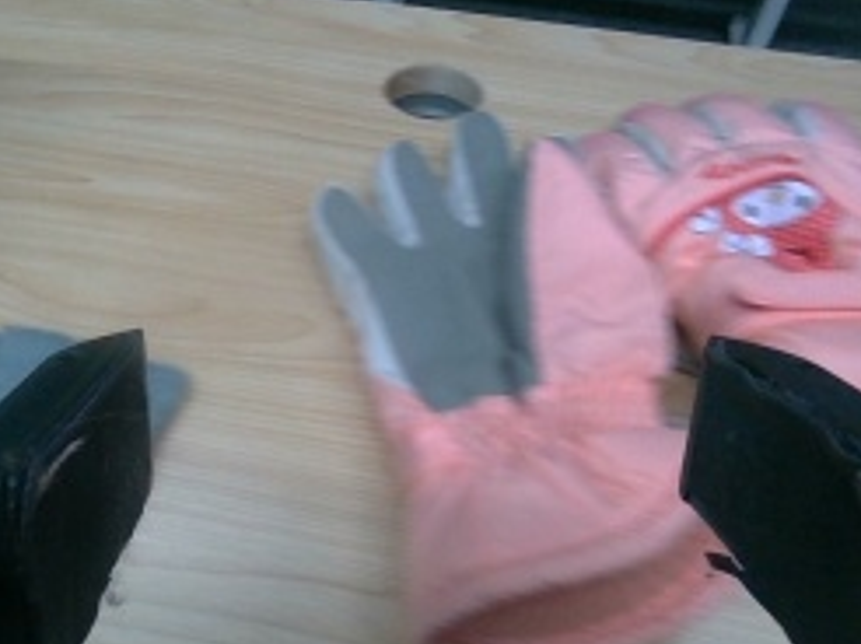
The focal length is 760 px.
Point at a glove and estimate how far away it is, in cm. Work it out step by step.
Location: (495, 292)
Opposite edges: (383, 425), (666, 356)
Apparent size = √((666 - 383)² + (425 - 356)²) = 291 px
Real size ≈ 8.6 cm
Distance = focal length · real size / apparent size = 760 · 8.6 / 291 = 22.5 cm
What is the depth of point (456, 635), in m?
0.19
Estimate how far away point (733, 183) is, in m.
0.27
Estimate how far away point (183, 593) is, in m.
0.22
